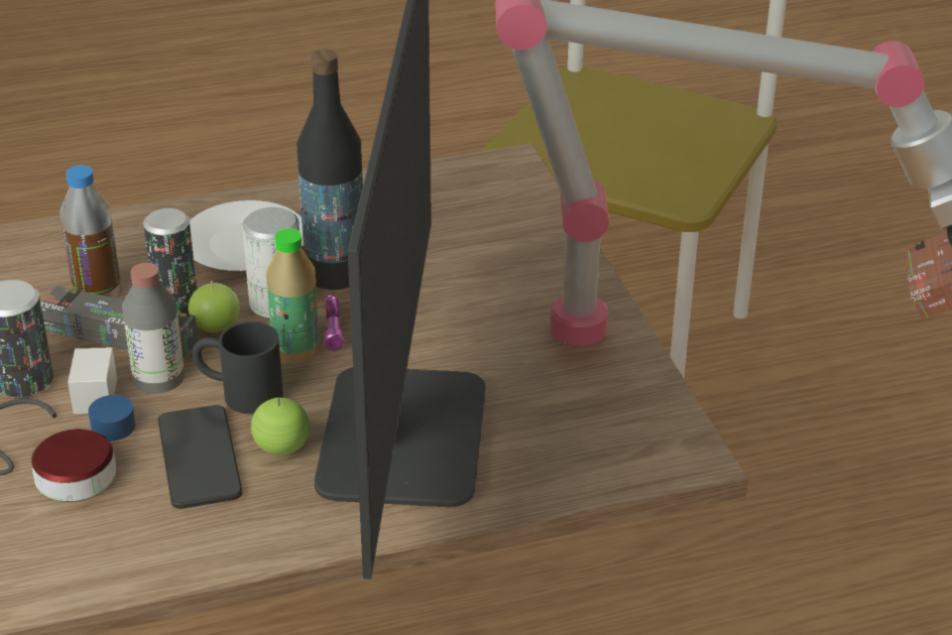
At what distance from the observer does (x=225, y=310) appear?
2004mm

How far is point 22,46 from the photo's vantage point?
4.333 meters

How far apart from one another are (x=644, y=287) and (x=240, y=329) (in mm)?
1704

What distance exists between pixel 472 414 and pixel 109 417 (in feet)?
1.297

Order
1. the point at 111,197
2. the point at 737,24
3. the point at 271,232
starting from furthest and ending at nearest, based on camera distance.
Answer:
1. the point at 737,24
2. the point at 111,197
3. the point at 271,232

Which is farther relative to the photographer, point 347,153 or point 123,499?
point 347,153

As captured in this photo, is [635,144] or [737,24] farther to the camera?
[737,24]

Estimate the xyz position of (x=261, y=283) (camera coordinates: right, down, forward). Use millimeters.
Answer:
(-253, -40, 2024)

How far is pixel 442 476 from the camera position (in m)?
1.819

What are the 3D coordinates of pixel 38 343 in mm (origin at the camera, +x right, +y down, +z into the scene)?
(-485, 29, 1905)

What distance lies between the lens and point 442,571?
2855 millimetres

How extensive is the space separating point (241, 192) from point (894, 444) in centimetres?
141.6

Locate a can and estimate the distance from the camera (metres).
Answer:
(73, 465), 1.792 metres

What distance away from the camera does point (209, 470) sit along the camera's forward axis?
5.994ft

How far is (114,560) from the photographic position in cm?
173.1

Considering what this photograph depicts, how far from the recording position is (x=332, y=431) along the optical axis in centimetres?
187.8

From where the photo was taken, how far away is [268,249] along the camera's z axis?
199.3cm

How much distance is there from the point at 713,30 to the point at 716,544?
1294 mm

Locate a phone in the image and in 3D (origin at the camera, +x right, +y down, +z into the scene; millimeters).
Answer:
[199, 456], at (-296, 149, 1845)
